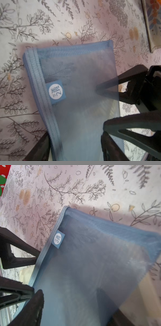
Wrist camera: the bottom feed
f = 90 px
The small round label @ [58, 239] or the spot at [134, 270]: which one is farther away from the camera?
the small round label @ [58, 239]

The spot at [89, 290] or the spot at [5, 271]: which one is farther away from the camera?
the spot at [5, 271]

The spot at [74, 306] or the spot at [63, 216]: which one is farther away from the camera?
the spot at [63, 216]

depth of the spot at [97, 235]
11.0cm

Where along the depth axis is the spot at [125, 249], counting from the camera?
9.4cm

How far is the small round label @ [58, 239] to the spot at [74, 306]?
8.8cm

